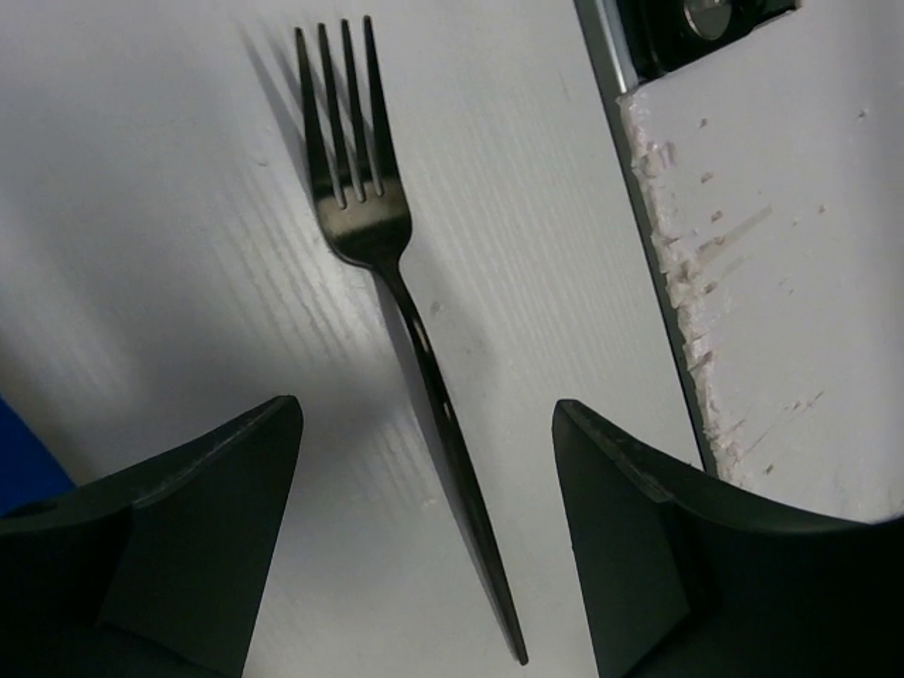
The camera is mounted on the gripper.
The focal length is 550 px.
If the two were slid sideways, each keeping its distance from the camera, until they overlapped in the picture, which of the fork located at <362, 211> or the chipped white slab located at <770, 141> would be partly hidden?
Answer:
The chipped white slab.
Coming at the chipped white slab located at <770, 141> from the side opposite the gripper: is that from the right or left in the image?
Answer:
Right.
If motion from the chipped white slab located at <770, 141>'s position to the fork located at <362, 211>'s position continued one more equal step, would it end up to the right or left of the fork located at <362, 211>?
Answer:
Left.
